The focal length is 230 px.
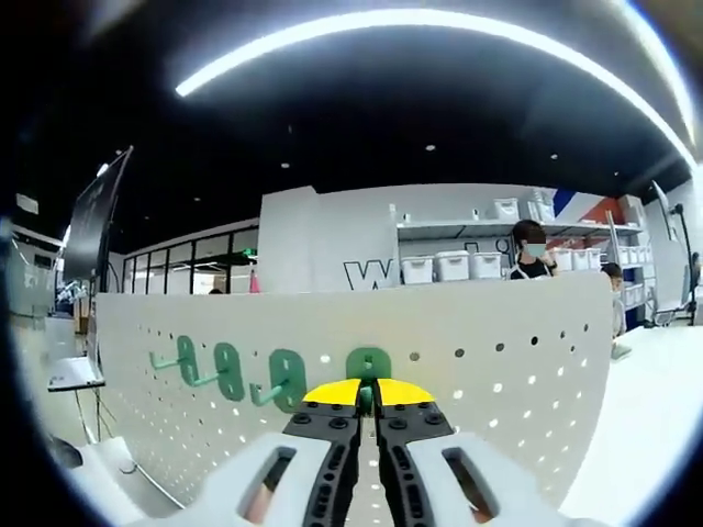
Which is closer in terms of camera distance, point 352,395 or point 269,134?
point 352,395

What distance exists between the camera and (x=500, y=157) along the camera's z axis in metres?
2.177

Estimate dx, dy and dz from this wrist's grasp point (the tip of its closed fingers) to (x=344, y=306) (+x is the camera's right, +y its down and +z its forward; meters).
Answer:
(-0.023, -0.034, 0.002)

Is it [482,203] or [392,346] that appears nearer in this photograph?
[392,346]

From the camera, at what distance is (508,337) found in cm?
11.4

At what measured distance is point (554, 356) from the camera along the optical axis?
106 mm

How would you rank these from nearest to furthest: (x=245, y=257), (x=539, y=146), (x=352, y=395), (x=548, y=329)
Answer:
(x=352, y=395)
(x=548, y=329)
(x=539, y=146)
(x=245, y=257)

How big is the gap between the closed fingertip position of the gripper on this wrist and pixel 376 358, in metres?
0.009

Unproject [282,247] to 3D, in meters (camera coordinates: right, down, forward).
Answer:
(-0.991, -0.270, 2.682)

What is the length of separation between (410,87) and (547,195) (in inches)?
82.18

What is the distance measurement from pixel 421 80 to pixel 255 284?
2714 millimetres

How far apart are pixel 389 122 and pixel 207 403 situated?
7.609ft

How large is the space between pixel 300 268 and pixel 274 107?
1.771 meters

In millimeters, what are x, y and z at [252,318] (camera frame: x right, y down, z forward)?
(-74, 32, 137)

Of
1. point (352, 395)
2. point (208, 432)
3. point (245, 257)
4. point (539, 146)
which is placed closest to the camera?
point (352, 395)

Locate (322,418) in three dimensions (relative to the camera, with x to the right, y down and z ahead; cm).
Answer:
(-1.5, 5.1, 6.7)

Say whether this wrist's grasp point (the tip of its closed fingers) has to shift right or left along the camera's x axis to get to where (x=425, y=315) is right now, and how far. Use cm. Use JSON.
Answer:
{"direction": "right", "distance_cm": 2.2}

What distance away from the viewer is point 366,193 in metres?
2.820

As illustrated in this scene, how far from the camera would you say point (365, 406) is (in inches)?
3.96

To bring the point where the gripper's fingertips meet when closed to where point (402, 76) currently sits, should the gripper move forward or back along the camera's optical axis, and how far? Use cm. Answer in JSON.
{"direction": "forward", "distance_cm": 122.5}

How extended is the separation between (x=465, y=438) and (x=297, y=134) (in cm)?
247.3

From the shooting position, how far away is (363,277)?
2665 mm

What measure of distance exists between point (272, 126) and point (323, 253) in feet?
5.146

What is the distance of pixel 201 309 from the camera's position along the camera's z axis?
0.477 ft

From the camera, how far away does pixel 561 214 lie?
7.883ft

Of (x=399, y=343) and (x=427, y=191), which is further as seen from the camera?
(x=427, y=191)

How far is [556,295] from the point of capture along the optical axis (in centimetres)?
11.2
